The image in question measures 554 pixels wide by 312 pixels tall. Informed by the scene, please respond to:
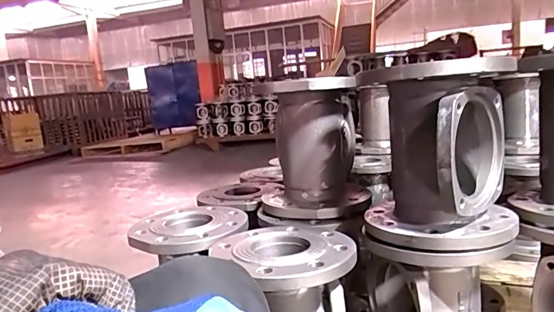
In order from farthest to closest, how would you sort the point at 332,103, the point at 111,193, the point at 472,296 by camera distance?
the point at 111,193, the point at 332,103, the point at 472,296

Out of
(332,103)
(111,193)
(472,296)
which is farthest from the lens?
(111,193)

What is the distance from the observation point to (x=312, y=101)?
636 mm

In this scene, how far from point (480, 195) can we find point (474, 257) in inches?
3.18

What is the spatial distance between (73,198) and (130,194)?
40.2 centimetres

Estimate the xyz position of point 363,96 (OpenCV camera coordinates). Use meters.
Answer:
(0.251, -0.173, 1.193)

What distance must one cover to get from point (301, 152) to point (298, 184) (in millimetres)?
57

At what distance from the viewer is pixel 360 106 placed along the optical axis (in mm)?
1212

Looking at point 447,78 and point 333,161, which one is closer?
point 447,78

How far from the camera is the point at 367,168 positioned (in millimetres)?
1049

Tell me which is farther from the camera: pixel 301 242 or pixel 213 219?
pixel 213 219

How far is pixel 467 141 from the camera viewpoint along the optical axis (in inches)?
22.17

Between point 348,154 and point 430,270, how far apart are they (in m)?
0.257

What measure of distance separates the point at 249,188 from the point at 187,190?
174.0 cm

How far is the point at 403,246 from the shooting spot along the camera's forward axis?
0.503 m

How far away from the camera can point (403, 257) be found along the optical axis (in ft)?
1.660

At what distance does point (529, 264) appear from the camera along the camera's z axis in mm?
895

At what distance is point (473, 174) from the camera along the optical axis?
0.572m

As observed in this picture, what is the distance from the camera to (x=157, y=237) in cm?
62.3

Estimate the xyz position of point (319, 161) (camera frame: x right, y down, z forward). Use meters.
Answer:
(0.069, 0.008, 0.669)

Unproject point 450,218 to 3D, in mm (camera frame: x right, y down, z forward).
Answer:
(216, 78, 510)

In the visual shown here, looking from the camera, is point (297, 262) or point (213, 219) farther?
point (213, 219)

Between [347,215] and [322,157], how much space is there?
0.100m
